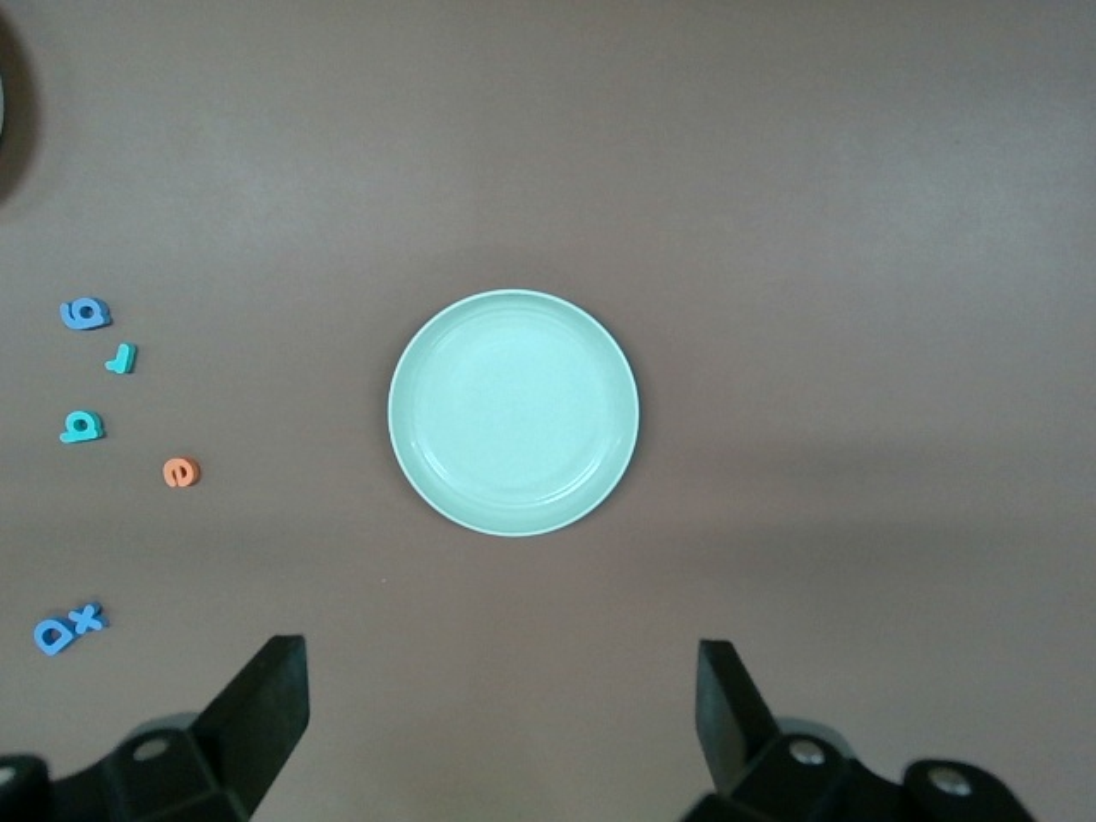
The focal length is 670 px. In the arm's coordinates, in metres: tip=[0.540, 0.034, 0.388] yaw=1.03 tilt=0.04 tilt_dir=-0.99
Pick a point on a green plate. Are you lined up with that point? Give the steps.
Green plate: at (511, 413)
Where the gripper would land: (541, 416)
Error right in the picture ≈ -0.025 m
Error up in the picture ≈ 0.003 m
Picture right, in the arm's axes = (cos(yaw), sin(yaw)) = (cos(1.03), sin(1.03)) = (0.515, 0.857)
Picture up, in the arm's axes = (-sin(yaw), cos(yaw)) = (-0.857, 0.515)
Move = error right × picture right + error up × picture up = -0.025 × (0.515, 0.857) + 0.003 × (-0.857, 0.515) = (-0.015, -0.020) m
New position = tip + move = (0.540, 0.034) + (-0.015, -0.020) = (0.525, 0.014) m
Length of the move = √((-0.015)² + (-0.020)²) = 0.025 m
Lined up (within 0.02 m)? 0.025 ≥ 0.02, so no
